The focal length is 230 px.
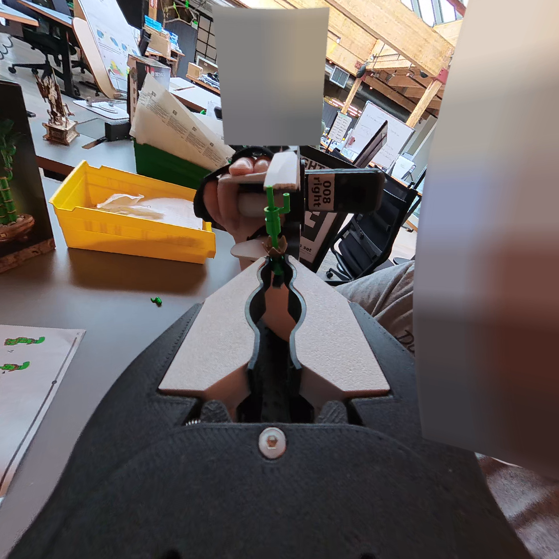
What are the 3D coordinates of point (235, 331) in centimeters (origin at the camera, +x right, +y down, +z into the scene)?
(-1.5, 1.8, 8.2)

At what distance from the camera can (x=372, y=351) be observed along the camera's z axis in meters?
0.075

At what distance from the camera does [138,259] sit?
1.693ft

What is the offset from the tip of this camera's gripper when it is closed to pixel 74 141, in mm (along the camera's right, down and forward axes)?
(-663, -432, 608)

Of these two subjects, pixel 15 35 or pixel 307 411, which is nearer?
pixel 307 411

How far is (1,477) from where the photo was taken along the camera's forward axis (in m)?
0.229

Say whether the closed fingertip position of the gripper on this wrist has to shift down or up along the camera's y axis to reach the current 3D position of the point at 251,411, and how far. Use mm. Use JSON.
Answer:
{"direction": "down", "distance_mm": 213}

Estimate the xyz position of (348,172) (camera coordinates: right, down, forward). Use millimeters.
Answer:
(72, -112, 245)

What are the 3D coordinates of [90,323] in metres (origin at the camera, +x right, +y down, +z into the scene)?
(-0.303, 0.070, 0.377)

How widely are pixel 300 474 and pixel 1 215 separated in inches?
20.83

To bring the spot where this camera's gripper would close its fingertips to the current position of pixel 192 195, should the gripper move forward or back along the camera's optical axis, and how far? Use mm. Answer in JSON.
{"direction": "forward", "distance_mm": 497}

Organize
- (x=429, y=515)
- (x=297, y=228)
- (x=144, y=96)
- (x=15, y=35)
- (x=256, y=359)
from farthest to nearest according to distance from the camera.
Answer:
(x=15, y=35) > (x=144, y=96) > (x=297, y=228) > (x=256, y=359) > (x=429, y=515)

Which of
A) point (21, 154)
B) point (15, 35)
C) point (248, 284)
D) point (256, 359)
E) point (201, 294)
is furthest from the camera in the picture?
point (15, 35)

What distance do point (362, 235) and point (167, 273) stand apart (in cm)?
140.6

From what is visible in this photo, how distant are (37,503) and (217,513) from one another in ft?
1.124

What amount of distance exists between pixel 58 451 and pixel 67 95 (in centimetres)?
481.7

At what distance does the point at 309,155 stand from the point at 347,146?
3.393 metres

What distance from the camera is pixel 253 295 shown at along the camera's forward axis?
3.93 inches

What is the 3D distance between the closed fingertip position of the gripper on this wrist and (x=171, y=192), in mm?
600

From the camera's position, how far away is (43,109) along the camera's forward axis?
87.5cm

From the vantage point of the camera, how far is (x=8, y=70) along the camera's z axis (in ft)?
9.960

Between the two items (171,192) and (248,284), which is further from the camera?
(171,192)

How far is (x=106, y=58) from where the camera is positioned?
0.952 metres

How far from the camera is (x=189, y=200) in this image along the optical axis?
632mm

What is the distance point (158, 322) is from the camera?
0.423 meters

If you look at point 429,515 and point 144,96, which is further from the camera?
point 144,96

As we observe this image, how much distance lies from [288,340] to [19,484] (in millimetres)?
367
